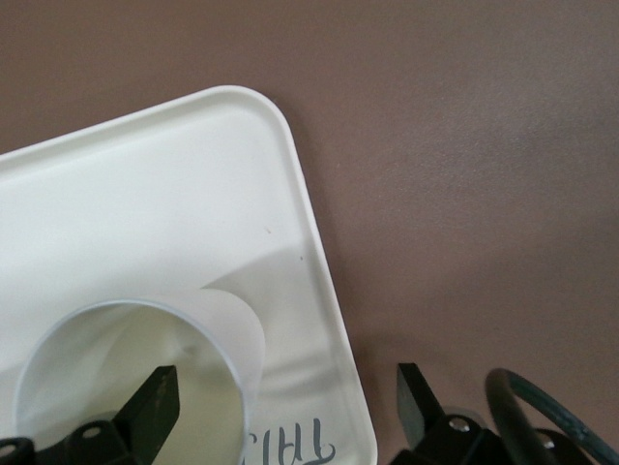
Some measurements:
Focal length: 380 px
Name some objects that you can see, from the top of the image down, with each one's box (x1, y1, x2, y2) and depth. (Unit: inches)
1. white tray: [0, 86, 377, 465], 7.8 in
2. white plastic cup: [14, 290, 265, 465], 5.9 in

